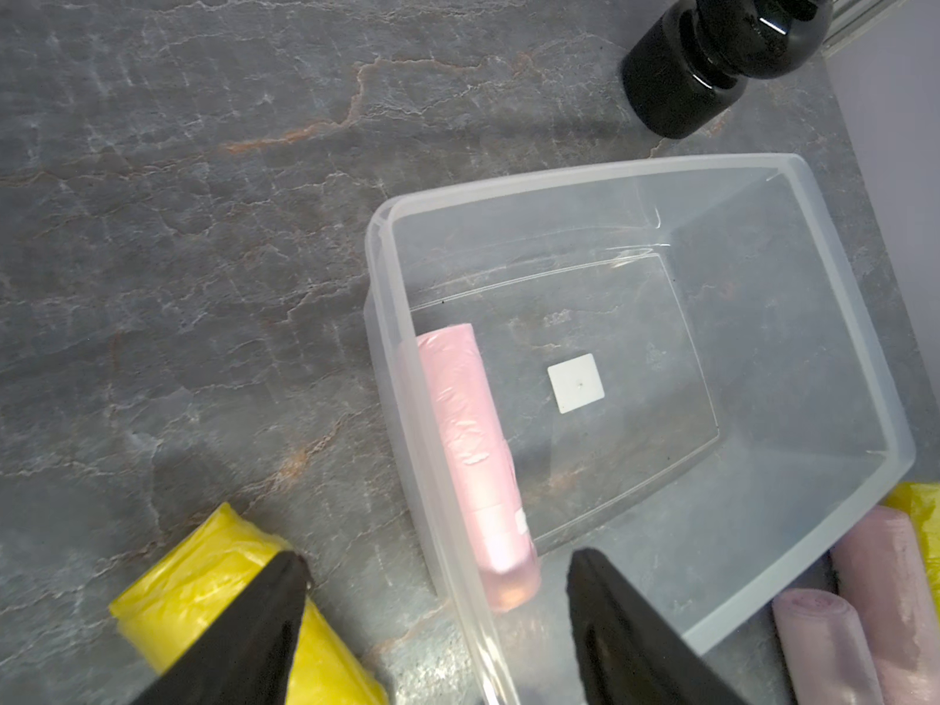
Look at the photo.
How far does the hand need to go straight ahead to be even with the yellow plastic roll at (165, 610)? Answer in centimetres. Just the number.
2.3
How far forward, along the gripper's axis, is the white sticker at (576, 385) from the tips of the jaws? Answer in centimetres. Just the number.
17.0
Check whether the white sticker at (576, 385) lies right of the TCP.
yes
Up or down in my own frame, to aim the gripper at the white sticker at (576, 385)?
down
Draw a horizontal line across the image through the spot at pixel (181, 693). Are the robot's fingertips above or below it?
above
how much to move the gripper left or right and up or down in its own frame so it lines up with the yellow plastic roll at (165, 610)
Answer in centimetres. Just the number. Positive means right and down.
[-9.3, 5.2]
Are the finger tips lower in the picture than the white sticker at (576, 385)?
yes
